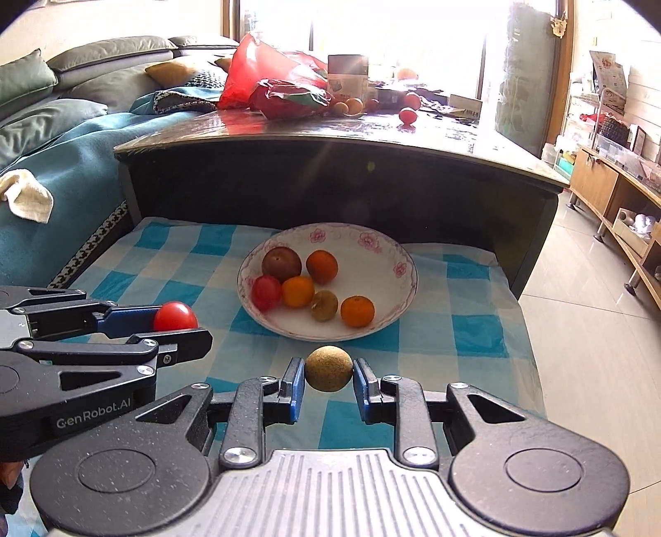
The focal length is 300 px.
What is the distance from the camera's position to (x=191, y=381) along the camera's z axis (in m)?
0.25

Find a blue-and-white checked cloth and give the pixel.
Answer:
[174, 256]

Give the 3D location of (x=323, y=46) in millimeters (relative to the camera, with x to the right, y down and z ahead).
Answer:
(-63, -2148, 2048)

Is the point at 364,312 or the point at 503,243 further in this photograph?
the point at 503,243

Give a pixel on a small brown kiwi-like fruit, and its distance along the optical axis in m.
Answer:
(329, 369), 0.135 m

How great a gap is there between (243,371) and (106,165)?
412mm

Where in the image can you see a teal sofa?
[62, 165]

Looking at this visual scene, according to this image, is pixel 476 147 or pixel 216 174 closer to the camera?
pixel 476 147

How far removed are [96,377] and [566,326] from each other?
932mm

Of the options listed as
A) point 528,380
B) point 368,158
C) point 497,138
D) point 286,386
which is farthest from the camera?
point 497,138

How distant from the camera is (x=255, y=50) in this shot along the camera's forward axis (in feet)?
1.68

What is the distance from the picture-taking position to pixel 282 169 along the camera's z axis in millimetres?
346

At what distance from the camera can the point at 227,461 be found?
0.05 metres

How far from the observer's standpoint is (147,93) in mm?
908

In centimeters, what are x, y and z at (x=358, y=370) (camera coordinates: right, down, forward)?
(1.1, 3.2, 12.2)

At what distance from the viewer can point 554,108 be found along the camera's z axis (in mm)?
1694

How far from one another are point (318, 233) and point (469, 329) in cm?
20.8

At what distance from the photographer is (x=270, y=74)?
1.753 feet

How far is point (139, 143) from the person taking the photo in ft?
1.15

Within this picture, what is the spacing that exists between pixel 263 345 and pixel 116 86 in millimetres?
1280
